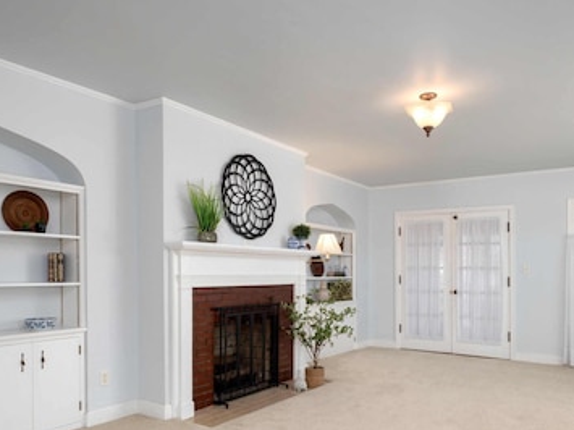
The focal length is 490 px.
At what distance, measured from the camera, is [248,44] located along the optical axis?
3.14m

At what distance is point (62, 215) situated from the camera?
407cm

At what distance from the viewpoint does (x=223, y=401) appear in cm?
430

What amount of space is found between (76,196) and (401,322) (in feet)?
17.4

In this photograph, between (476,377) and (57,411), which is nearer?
(57,411)

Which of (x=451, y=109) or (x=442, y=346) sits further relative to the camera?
(x=442, y=346)

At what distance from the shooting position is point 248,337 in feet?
15.8

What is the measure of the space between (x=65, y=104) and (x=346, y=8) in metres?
2.34

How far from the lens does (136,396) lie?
4.12 metres

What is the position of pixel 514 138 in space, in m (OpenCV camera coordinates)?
(2.36, -0.78, 5.09)

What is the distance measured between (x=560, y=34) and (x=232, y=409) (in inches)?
145

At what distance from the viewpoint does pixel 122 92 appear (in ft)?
13.4

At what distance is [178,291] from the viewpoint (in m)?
4.01

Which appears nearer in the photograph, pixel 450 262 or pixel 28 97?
pixel 28 97

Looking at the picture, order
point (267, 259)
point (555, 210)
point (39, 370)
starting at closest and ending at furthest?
1. point (39, 370)
2. point (267, 259)
3. point (555, 210)

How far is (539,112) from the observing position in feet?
14.1

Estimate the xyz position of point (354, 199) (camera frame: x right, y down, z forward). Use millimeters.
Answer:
(1067, -213, 7641)

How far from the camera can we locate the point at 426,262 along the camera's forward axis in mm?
7402

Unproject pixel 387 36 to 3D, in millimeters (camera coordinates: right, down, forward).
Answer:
(600, -1045, 3007)

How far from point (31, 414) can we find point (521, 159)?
18.9ft

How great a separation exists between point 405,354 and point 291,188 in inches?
124

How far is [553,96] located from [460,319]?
4.01 m

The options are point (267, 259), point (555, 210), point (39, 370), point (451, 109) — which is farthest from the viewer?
point (555, 210)
